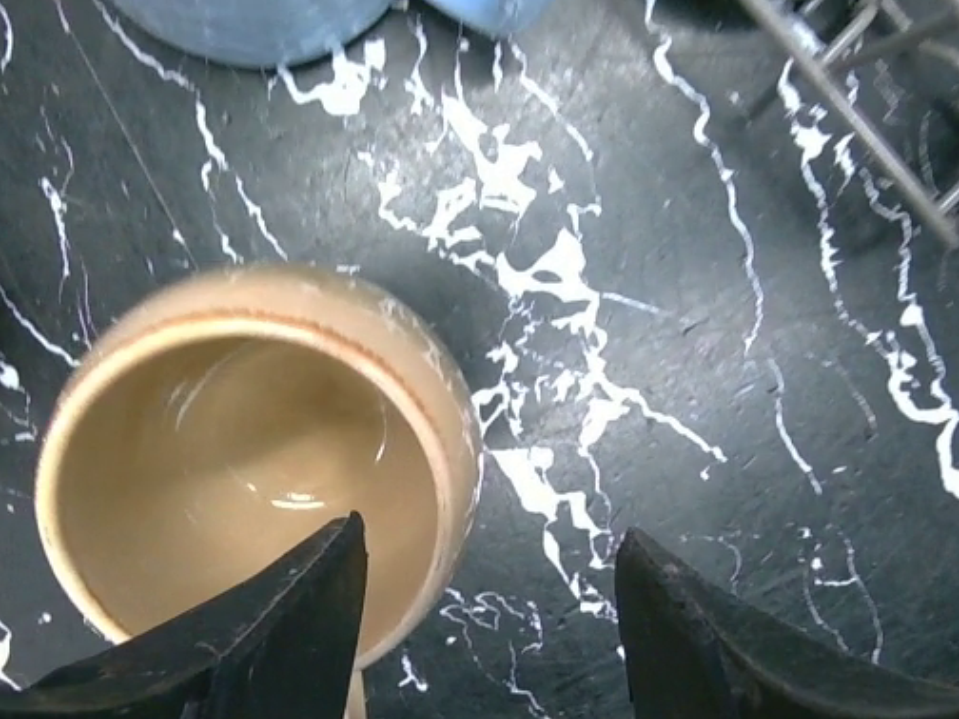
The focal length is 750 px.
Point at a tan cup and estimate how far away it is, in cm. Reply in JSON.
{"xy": [267, 402], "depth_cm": 21.5}
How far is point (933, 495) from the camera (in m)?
0.270
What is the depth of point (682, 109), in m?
0.227
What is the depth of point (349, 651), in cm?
13.3
